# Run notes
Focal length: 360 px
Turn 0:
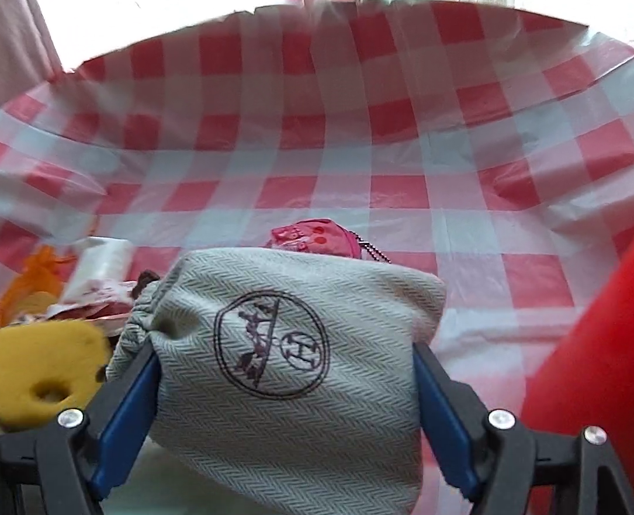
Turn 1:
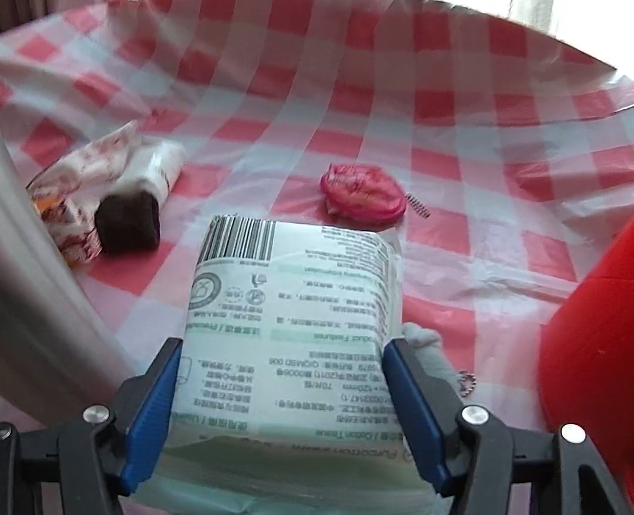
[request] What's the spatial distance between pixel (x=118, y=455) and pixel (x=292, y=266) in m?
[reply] 0.084
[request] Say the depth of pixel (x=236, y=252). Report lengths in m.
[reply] 0.129
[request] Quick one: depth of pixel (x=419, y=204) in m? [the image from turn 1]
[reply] 0.311
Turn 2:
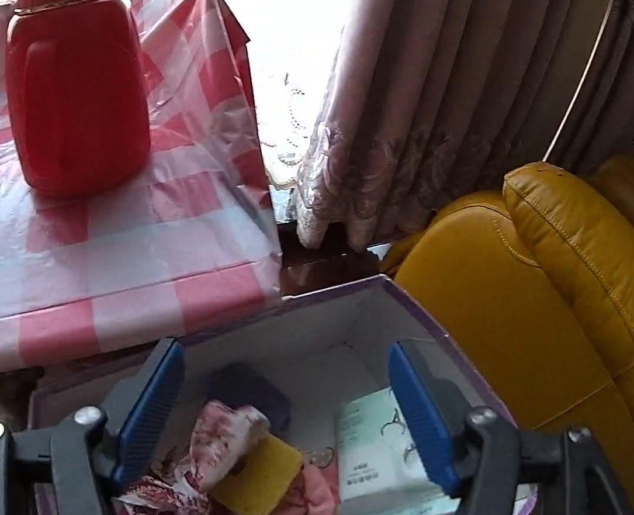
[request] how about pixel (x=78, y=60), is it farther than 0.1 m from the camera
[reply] Yes
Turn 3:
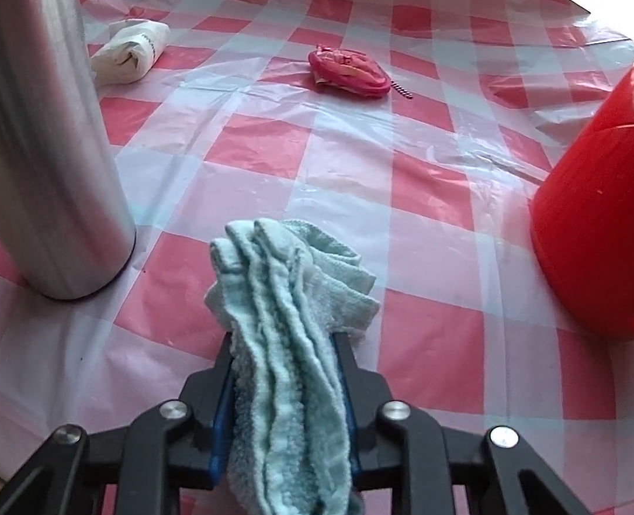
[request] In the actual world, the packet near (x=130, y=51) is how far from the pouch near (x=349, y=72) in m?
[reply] 0.173
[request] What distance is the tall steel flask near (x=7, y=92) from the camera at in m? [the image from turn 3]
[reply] 0.061
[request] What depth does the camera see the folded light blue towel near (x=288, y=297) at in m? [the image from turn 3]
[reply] 0.090
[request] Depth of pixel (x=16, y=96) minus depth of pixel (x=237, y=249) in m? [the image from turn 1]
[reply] 0.157
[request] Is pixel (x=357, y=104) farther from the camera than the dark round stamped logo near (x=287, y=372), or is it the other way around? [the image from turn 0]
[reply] pixel (x=357, y=104)
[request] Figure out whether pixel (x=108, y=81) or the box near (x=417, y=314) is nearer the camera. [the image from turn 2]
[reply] pixel (x=108, y=81)
